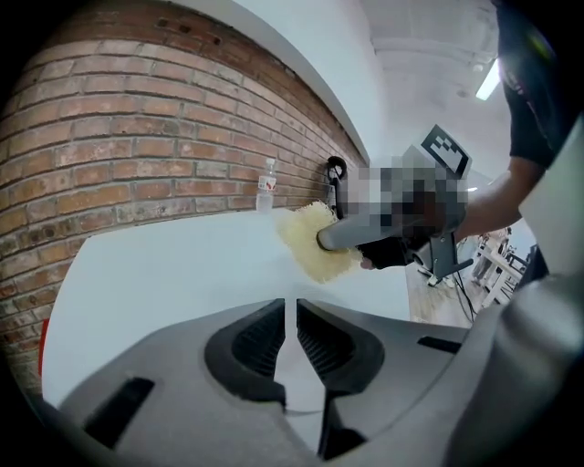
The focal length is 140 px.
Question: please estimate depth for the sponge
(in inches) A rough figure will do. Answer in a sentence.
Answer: The camera sees the sponge at a depth of 6 inches.

